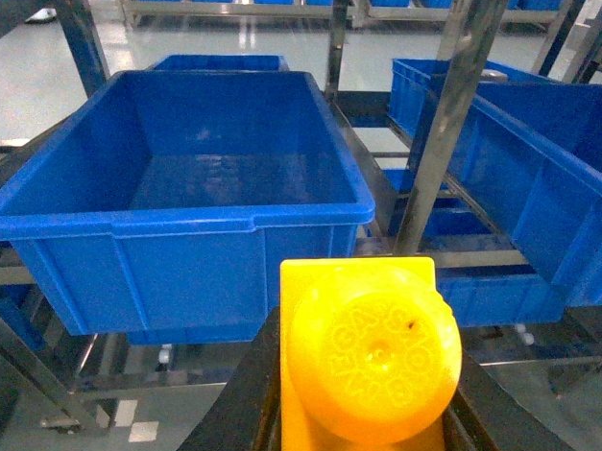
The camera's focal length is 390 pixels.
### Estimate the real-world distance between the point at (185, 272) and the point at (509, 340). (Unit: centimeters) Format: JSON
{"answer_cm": 96.7}

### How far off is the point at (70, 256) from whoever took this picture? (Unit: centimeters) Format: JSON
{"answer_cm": 36.2}

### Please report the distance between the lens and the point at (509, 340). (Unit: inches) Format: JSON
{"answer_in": 40.4}

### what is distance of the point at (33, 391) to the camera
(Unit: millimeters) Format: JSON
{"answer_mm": 790}

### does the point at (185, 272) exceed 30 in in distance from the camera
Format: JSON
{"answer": false}

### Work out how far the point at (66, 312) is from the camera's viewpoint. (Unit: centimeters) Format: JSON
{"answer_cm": 40.6}

